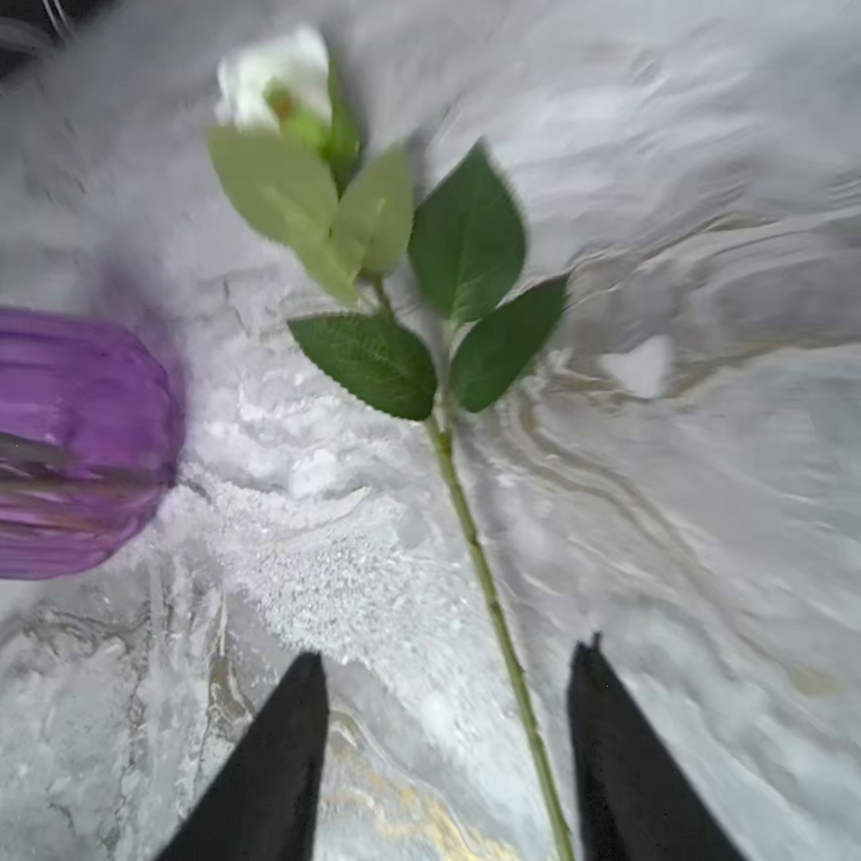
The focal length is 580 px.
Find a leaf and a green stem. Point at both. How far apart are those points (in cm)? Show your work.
Leaf: at (508, 337), depth ≈ 20.3 cm
Green stem: at (439, 434), depth ≈ 20.9 cm
Gap across the image ≈ 4.1 cm
Depth gap = 20.9 − 20.3 = 0.6 cm
Straight-line distance = √(gap across the image² + depth gap²) = √(4.1² + 0.6²) = 4.1 cm
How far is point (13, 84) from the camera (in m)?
0.39
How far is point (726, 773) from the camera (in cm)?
15.7
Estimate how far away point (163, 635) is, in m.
0.25
